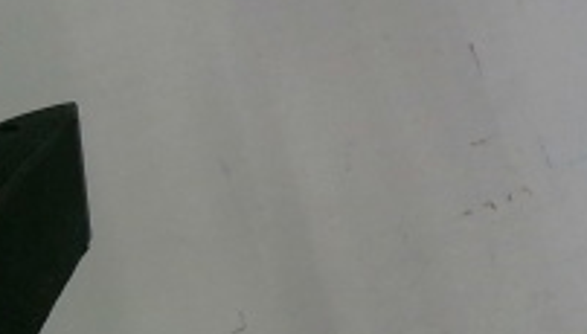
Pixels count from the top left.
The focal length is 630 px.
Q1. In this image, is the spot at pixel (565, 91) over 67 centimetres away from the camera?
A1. no

